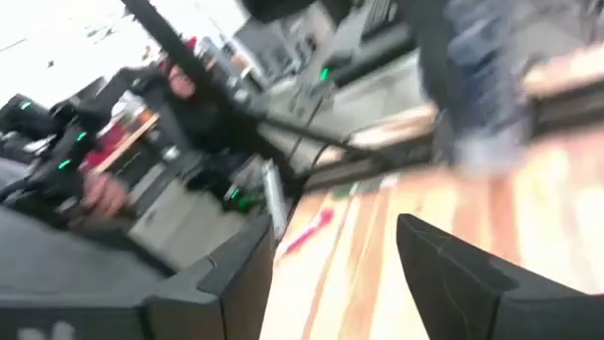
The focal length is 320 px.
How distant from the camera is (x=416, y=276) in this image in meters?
0.090

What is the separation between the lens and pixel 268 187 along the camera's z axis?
65.0 cm

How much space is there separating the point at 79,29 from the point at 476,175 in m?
4.676

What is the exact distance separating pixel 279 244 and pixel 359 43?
0.694 m

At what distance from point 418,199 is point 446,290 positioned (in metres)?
0.433

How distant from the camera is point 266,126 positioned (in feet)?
1.909

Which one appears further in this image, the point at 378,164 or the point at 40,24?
the point at 40,24

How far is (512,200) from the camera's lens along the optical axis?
0.389m

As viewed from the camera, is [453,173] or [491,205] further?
[453,173]

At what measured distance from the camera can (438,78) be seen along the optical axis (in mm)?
402

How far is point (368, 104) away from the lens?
9.155 feet

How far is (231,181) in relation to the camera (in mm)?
846

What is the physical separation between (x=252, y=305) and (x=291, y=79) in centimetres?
363.2

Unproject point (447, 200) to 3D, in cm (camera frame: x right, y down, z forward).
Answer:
(20.3, 4.3, 44.9)

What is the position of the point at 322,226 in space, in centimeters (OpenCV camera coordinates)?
(3.6, 10.1, 57.7)

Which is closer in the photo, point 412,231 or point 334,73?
point 412,231

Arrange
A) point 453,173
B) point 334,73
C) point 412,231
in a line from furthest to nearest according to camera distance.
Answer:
point 334,73 → point 453,173 → point 412,231

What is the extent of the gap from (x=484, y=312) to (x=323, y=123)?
308.2 centimetres

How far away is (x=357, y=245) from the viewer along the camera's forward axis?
492 mm

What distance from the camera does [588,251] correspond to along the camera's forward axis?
30.3 cm

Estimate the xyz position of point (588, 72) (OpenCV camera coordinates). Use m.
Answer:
(0.408, -0.139, 0.452)

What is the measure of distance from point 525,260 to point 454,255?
0.333 meters

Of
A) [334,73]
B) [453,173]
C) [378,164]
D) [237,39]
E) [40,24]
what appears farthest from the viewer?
[40,24]
